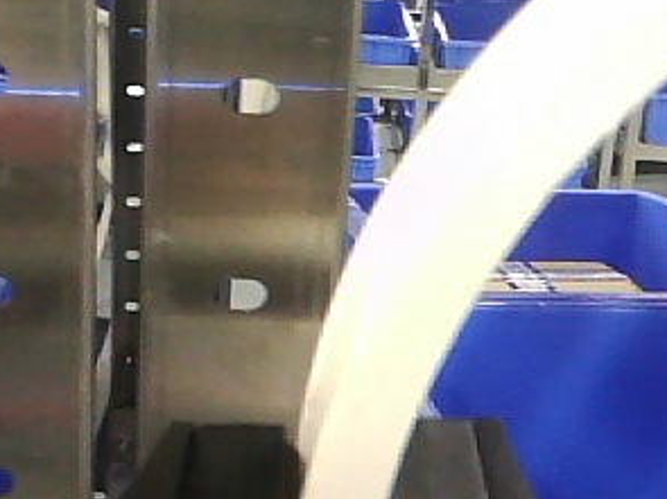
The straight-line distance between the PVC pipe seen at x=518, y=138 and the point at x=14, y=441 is 18.6 centimetres.
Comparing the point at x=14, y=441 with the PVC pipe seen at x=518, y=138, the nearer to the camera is the PVC pipe seen at x=518, y=138.
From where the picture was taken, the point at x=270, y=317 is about 26.3 centimetres away.
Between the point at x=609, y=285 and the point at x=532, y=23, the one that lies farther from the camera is the point at x=609, y=285.
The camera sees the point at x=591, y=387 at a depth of 69.0 centimetres.
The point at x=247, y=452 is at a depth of 11.3 centimetres.
